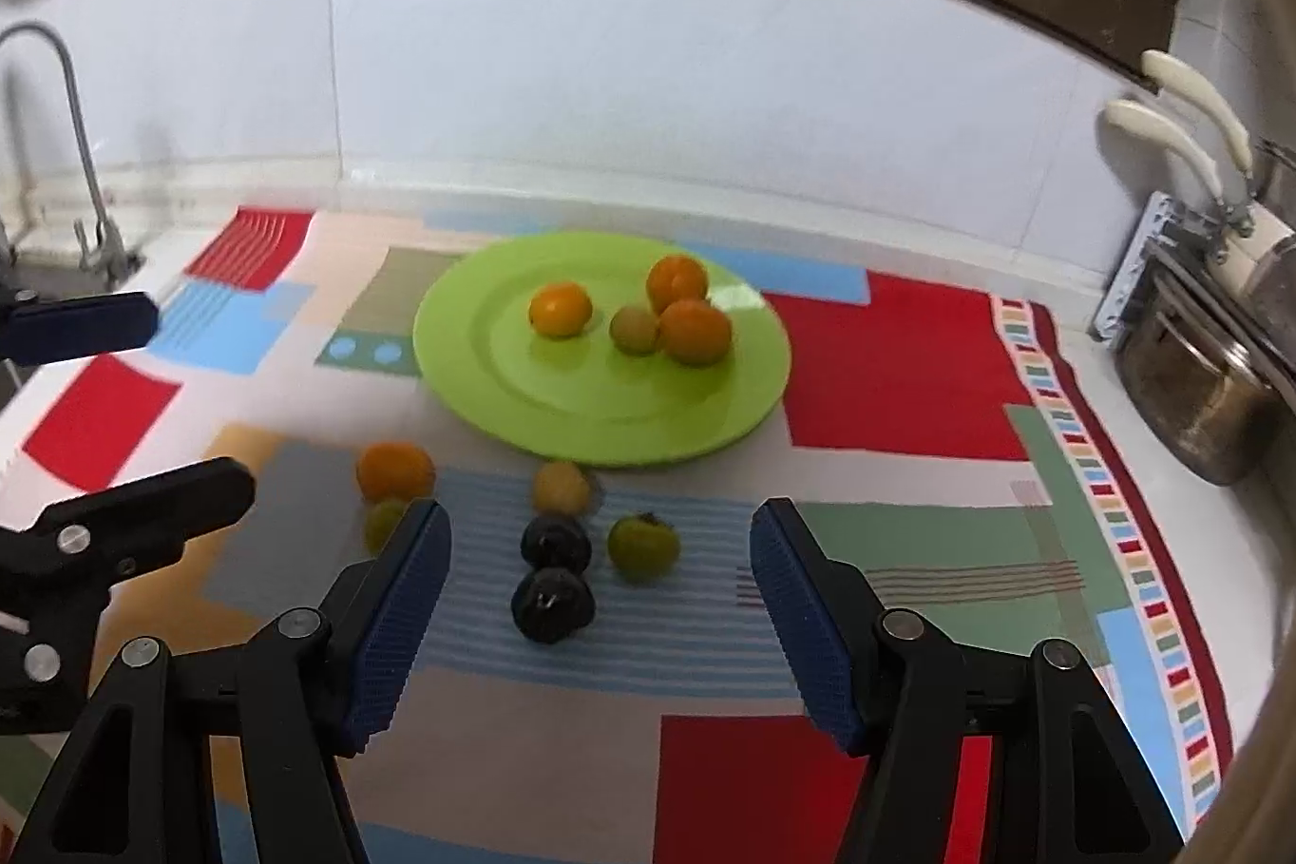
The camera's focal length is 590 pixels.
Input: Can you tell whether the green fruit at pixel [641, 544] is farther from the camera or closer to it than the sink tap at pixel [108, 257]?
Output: closer
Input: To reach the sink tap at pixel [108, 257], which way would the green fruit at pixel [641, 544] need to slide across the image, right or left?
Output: left
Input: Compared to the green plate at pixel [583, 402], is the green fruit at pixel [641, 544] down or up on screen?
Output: down
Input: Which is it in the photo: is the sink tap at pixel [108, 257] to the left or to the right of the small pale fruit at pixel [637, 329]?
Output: left
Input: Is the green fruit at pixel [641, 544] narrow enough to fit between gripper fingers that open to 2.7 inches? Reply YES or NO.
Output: YES
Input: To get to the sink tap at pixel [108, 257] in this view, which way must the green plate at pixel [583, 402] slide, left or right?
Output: left
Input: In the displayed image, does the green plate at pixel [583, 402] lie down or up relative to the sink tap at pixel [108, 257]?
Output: down
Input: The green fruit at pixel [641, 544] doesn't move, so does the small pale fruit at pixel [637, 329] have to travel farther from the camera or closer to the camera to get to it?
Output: closer
